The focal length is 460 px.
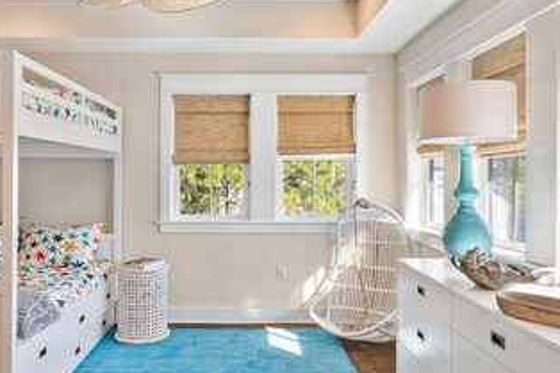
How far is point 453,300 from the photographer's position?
189 centimetres

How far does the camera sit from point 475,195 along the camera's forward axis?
90.4 inches

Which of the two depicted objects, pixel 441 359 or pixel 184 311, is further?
pixel 184 311

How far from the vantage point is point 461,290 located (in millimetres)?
1876

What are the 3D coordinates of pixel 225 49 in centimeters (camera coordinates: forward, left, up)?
(380, 48, 116)

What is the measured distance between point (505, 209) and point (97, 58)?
3.33m

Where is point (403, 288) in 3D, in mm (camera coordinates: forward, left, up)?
(2457, -631, -525)

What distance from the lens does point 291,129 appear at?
4.03 metres

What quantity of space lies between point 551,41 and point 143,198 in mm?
3101

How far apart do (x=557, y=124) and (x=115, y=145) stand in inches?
118

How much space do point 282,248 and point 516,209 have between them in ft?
6.30

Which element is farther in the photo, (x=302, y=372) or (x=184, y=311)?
(x=184, y=311)

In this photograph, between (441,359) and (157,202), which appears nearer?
(441,359)

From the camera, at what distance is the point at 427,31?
135 inches

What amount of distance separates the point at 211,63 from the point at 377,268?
2227 mm

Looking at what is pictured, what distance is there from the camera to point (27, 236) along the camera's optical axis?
11.2 ft

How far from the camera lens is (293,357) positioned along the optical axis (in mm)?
3200

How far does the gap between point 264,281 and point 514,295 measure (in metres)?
2.61

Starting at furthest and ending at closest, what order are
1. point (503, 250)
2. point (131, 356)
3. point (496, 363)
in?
1. point (131, 356)
2. point (503, 250)
3. point (496, 363)

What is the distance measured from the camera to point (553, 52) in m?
2.04

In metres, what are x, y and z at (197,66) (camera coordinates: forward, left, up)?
(3.91, 0.74, 1.05)

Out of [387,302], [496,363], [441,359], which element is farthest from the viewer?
[387,302]

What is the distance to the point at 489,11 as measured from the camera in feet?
8.27
